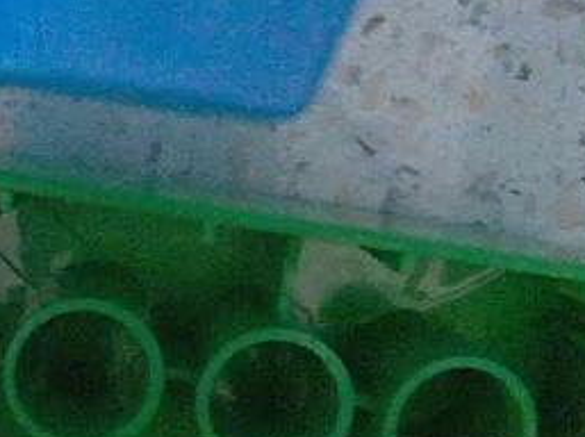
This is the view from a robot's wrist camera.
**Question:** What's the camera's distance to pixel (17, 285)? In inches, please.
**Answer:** It's about 3.5 inches away.

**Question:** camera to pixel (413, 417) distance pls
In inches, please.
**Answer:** 3.8 inches from the camera.

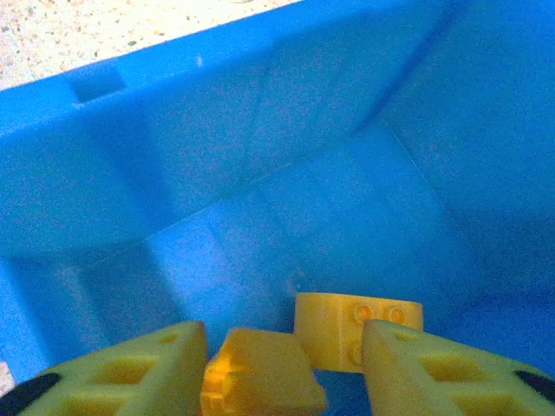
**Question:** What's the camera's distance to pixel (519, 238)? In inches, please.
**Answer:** It's about 7.1 inches away.

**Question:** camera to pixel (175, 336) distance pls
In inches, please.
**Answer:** 3.1 inches from the camera.

